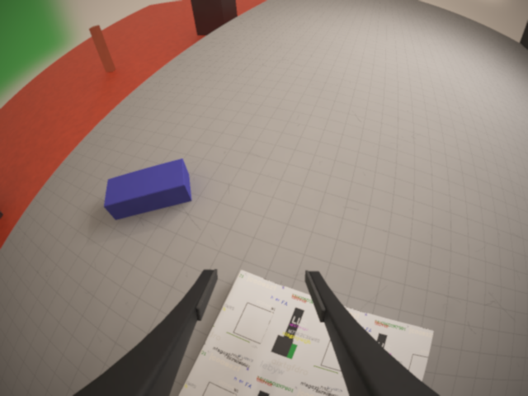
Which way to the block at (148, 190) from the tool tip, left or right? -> It's left for the block at (148, 190).
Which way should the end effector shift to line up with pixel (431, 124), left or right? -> That's right.
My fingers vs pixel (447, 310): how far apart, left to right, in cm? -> 13.8 centimeters right to line up with pixel (447, 310).
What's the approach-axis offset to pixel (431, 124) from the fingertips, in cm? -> Around 14.7 centimeters to go.
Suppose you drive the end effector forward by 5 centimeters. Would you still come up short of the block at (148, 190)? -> yes
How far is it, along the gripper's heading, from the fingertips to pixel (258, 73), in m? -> About 0.230 meters, forward only.
